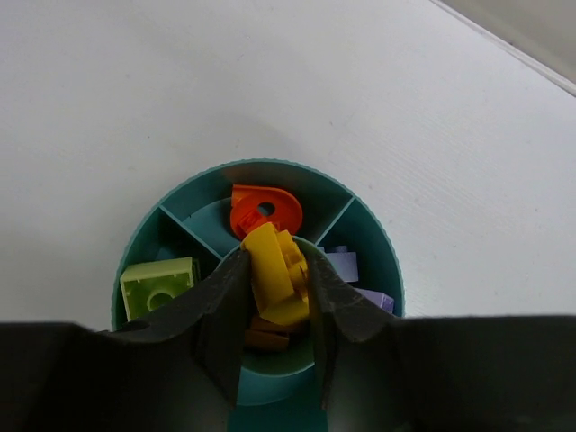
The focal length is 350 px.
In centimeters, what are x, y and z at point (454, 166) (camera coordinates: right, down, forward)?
(15.3, -5.1, 32.8)

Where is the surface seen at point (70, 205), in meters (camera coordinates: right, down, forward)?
(-0.159, -0.011, 0.253)

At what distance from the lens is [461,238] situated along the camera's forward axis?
31.6 centimetres

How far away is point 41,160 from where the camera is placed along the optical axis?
10.00 inches

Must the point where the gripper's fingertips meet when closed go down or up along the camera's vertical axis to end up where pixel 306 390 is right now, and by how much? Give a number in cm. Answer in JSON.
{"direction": "down", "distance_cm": 9.3}

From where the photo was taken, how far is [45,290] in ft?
0.790

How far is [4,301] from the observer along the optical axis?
0.770 ft

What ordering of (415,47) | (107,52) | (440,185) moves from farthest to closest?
(415,47), (440,185), (107,52)

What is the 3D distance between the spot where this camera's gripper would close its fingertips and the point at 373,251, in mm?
79

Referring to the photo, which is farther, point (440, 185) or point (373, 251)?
point (440, 185)

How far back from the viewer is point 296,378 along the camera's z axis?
0.774 feet

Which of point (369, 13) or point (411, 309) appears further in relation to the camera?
point (369, 13)

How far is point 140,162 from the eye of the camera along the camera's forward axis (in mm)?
269

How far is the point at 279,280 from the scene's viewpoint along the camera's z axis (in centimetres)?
13.5

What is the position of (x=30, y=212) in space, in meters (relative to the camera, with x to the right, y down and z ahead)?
(-0.184, -0.006, 0.247)

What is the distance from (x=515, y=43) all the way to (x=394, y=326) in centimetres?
46.6

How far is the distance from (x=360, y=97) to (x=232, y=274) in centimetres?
25.7

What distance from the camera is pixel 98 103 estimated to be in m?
0.269

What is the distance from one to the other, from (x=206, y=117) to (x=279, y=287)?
19.7 centimetres

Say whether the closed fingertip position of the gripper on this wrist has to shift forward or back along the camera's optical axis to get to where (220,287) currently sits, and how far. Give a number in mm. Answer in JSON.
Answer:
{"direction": "back", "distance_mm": 48}

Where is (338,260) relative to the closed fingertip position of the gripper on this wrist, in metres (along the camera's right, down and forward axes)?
(0.035, 0.008, 0.063)

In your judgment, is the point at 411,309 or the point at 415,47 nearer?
the point at 411,309

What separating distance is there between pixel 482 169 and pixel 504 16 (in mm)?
178

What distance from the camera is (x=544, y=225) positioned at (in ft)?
1.111

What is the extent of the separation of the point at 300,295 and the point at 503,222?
0.277 metres

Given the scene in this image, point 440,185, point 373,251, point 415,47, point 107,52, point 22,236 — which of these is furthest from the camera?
point 415,47
